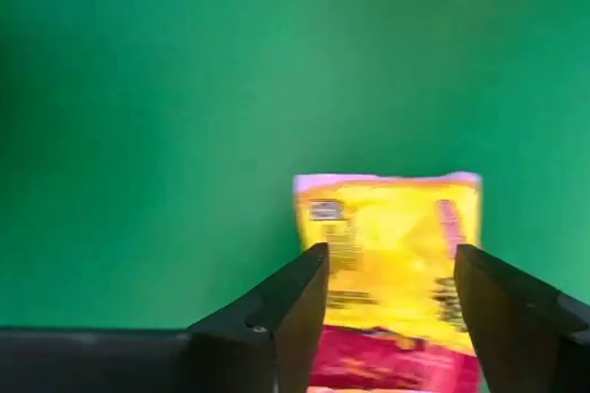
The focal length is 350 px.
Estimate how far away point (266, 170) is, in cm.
15.6
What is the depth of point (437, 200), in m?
0.146
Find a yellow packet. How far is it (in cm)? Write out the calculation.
Pixel: (393, 222)
Opposite edges: (384, 329), (388, 178)
Span in pixels = √((388 - 384)² + (329 - 178)²) = 151 px
Actual span ≈ 6.3 cm
Depth = focal length × actual span / span in pixels = 350 × 6.3 / 151 = 14.6 cm
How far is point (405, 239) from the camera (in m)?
0.145
